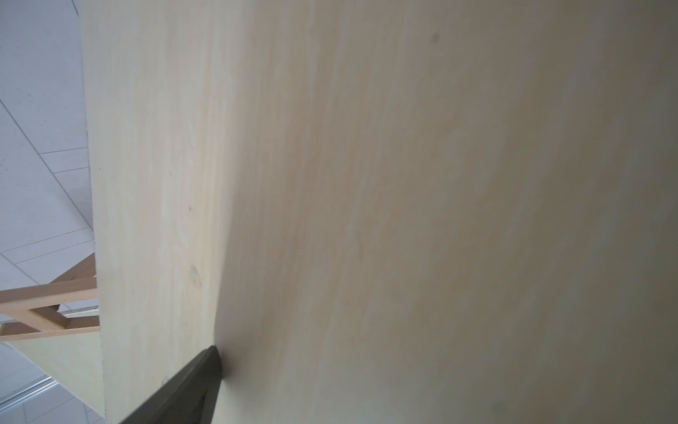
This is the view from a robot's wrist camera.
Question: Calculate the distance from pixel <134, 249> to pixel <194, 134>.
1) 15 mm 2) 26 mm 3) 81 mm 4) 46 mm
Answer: 3

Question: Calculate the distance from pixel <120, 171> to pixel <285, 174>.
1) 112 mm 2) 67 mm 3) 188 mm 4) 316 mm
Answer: 1

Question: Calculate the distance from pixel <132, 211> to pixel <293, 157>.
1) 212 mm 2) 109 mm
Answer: 2

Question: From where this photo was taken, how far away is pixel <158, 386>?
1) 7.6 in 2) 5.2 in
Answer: 2

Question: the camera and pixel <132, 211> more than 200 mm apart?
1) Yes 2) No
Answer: 2

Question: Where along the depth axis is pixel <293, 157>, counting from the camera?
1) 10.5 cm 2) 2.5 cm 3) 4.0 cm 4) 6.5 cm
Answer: 4

